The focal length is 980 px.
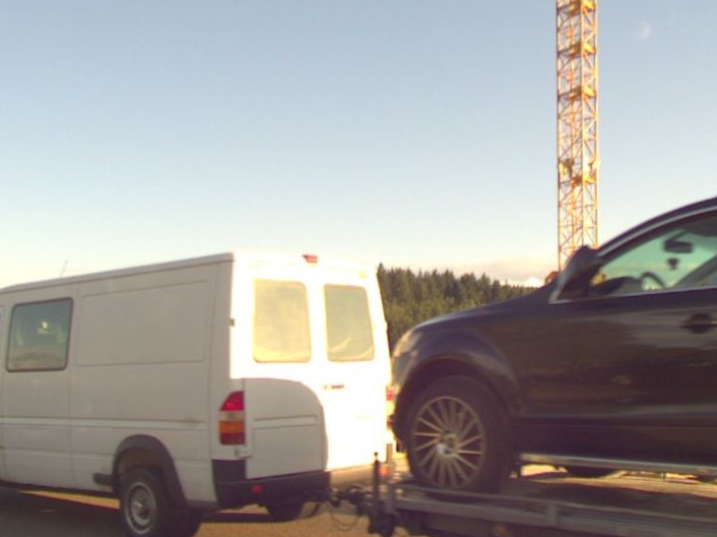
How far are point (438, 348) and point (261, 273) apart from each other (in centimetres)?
139

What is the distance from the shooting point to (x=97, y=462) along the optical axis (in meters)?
8.23

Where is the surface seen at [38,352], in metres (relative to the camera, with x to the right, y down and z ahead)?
(-2.88, 0.75, 8.88)

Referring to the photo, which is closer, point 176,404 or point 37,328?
point 176,404

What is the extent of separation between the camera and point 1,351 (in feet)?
30.5

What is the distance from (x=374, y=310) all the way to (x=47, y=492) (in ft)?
13.9

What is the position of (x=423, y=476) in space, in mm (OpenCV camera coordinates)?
(451, 1382, 6630)

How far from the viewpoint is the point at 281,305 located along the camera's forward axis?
692 cm

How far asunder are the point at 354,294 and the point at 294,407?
88 cm

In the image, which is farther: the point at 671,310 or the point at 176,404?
the point at 176,404

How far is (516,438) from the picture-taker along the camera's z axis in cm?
757

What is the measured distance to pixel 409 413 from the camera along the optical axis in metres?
6.60

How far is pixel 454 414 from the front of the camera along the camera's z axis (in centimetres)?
696

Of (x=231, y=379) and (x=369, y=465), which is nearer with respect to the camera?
(x=369, y=465)

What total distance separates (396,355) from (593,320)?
1.51 m

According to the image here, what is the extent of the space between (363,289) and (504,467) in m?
1.98

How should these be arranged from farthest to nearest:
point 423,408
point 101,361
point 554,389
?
point 101,361 → point 423,408 → point 554,389

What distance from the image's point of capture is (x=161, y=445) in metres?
7.66

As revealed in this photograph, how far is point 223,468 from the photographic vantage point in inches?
281

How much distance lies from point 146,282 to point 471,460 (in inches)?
118

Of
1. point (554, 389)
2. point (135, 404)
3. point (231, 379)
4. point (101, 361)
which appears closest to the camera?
point (554, 389)

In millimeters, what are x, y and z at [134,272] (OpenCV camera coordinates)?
(-1850, 43, 8168)

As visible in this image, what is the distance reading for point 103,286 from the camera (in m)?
8.45
